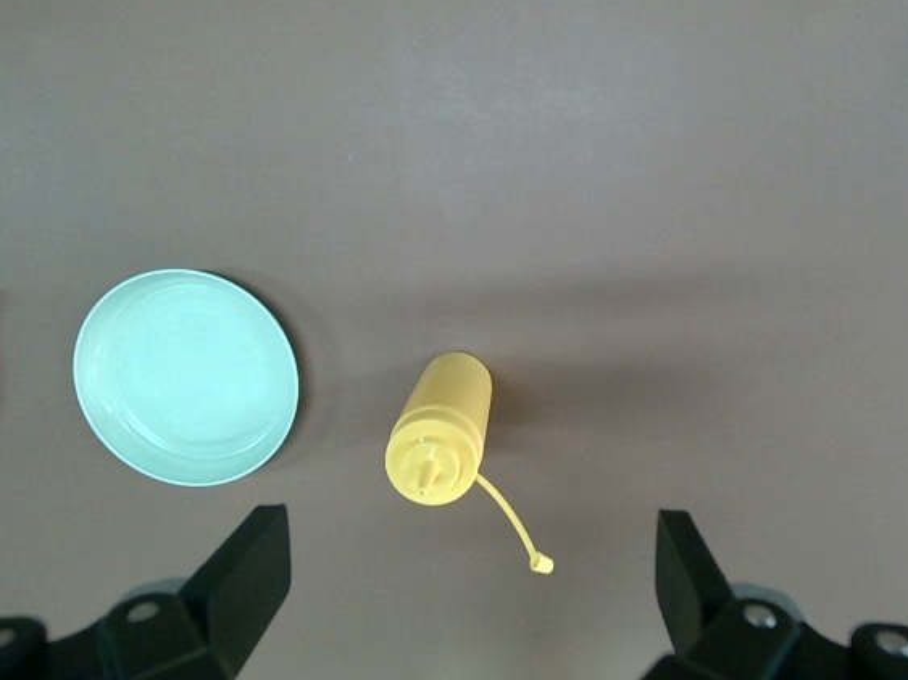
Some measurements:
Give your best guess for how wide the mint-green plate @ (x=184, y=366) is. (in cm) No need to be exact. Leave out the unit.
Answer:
20
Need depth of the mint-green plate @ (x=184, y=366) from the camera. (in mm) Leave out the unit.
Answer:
562
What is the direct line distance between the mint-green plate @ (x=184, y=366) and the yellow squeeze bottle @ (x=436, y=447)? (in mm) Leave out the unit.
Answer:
302
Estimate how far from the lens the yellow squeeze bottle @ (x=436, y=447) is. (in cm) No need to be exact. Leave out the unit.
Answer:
40
